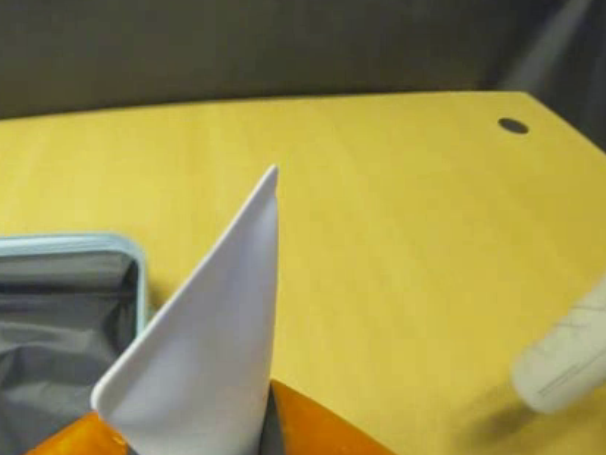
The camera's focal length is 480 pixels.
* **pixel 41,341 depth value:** 32.7 cm
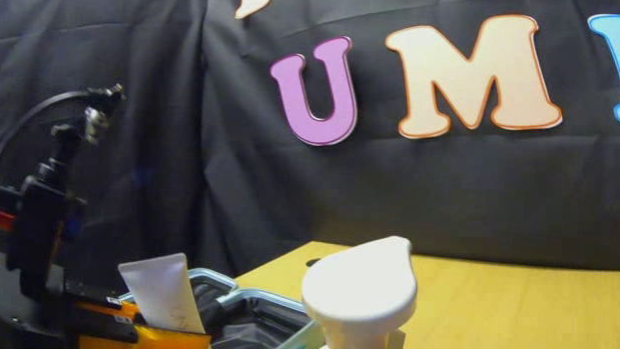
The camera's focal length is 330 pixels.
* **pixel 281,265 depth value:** 85.4 cm
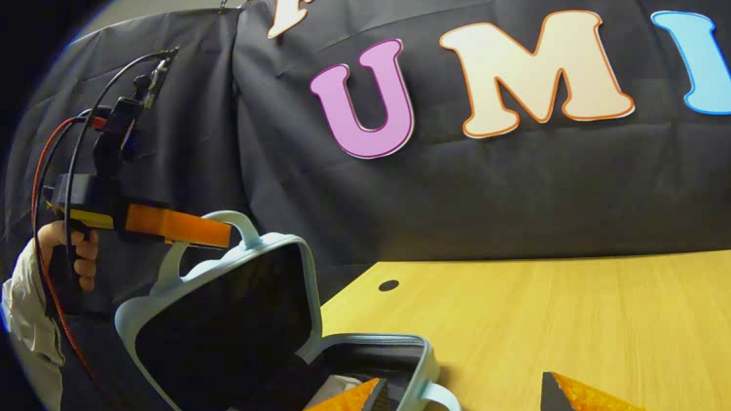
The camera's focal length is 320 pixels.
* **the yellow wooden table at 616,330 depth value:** 33.4 cm
